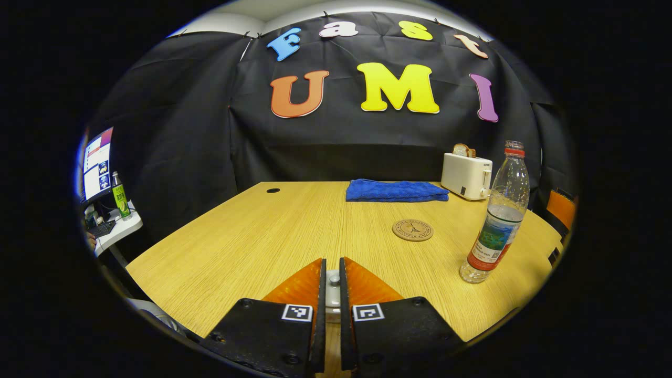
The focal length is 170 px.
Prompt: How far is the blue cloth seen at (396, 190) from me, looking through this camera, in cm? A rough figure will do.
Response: Approximately 52 cm.

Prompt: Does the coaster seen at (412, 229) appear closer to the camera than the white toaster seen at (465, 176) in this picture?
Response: Yep.

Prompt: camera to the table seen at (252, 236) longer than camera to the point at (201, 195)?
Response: Nope.

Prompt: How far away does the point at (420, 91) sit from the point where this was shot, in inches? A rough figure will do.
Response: Approximately 21 in.

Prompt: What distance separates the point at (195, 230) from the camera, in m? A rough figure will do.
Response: Approximately 0.31 m.

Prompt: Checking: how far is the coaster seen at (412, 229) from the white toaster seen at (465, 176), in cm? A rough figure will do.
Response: Approximately 33 cm.

